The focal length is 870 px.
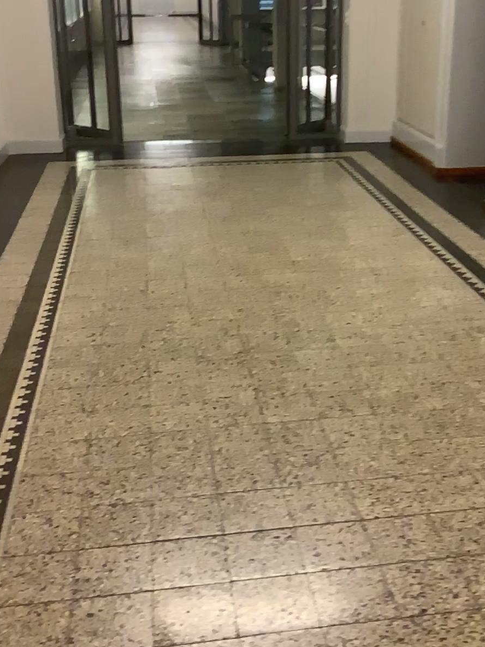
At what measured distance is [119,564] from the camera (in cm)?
240

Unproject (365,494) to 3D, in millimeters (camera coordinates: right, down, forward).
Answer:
(375, 517, 2689)

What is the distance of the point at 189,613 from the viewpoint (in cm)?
222

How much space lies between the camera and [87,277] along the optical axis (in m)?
4.52

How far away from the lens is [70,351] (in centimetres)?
370

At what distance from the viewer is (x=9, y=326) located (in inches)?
155

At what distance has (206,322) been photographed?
13.0 feet

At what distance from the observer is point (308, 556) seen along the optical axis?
2420 mm

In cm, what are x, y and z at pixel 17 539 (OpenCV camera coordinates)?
(-62, 60, 252)

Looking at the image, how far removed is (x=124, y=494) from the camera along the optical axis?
2705mm

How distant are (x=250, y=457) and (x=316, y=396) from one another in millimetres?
494

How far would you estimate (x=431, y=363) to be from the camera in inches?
139

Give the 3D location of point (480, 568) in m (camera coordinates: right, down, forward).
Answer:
(0.63, 0.64, 2.35)

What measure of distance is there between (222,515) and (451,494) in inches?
27.4
